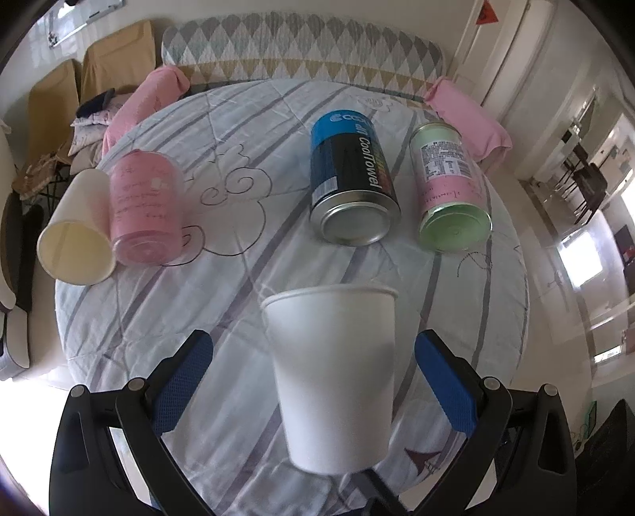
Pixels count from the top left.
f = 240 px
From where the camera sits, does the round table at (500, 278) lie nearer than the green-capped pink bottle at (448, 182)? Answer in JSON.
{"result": false}
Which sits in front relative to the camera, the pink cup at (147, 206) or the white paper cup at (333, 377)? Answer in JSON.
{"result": "white paper cup"}
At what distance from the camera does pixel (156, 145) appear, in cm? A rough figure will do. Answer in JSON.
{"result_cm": 22}
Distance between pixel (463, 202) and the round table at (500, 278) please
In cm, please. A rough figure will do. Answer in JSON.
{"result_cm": 11}
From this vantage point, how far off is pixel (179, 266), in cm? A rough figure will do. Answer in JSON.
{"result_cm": 16}
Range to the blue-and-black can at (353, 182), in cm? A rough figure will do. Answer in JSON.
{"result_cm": 14}
